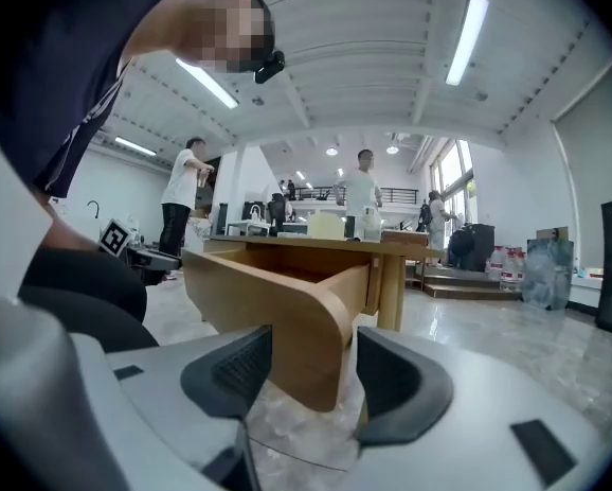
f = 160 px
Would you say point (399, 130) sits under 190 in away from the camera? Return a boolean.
true
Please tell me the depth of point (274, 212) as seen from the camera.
About 3151 mm from the camera.
